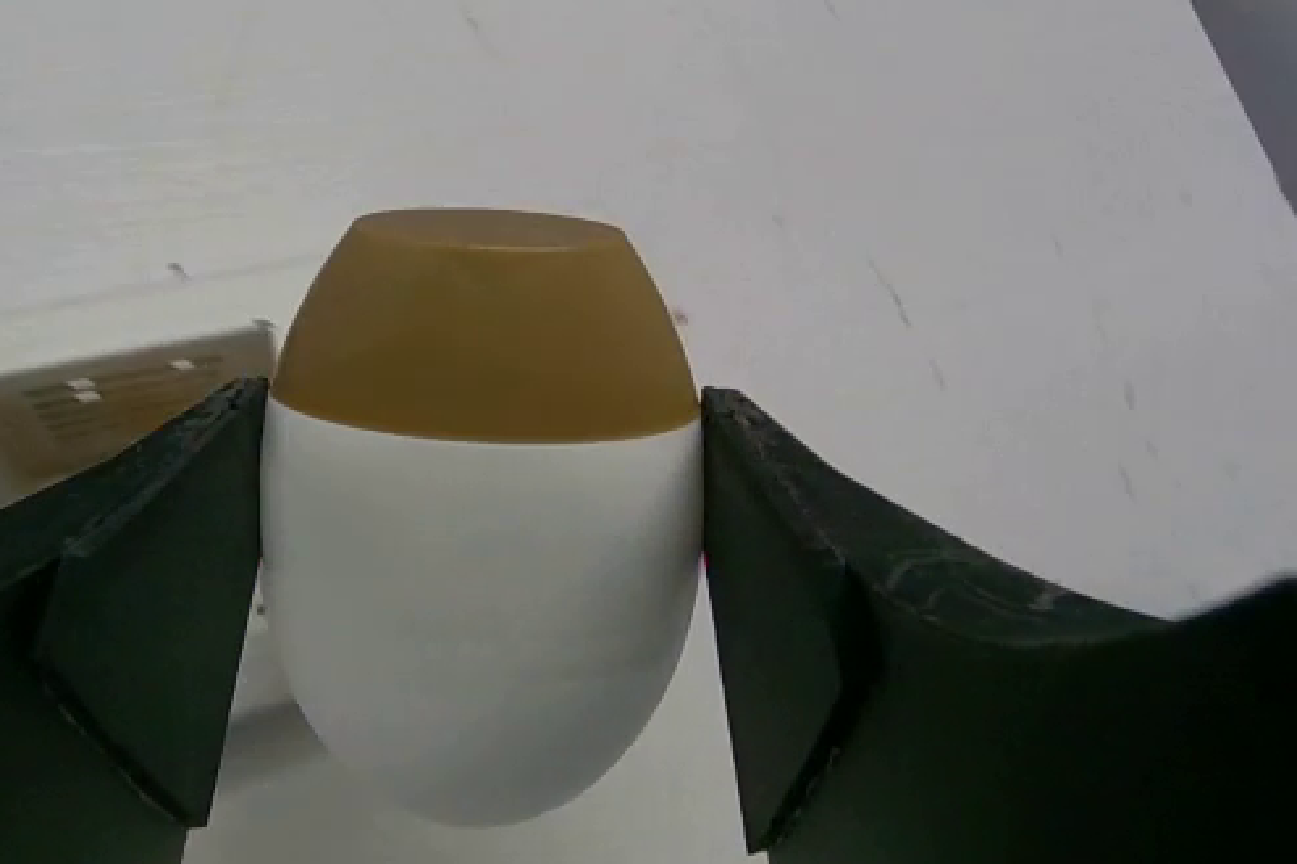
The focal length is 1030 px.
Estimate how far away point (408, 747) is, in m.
0.13
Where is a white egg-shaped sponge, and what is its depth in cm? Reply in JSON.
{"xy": [484, 495], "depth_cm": 12.0}
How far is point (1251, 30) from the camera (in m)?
0.61
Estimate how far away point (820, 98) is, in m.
0.51
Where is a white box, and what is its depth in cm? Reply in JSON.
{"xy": [98, 410], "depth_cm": 27.4}
